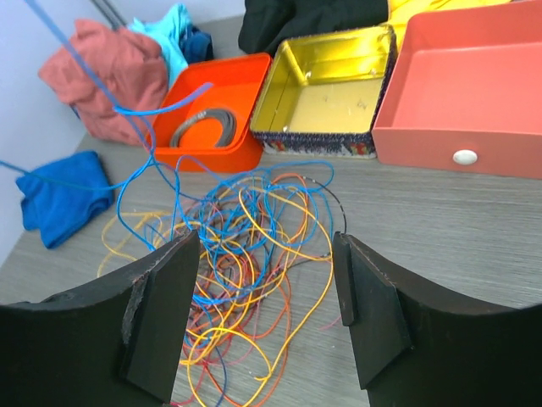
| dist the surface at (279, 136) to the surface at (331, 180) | 8.7 cm |
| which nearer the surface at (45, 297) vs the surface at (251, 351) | The surface at (251, 351) |
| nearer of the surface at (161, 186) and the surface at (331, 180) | The surface at (331, 180) |
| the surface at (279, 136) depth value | 42.6 cm |
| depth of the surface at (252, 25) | 55.1 cm |
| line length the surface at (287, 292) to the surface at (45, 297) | 41.0 cm |
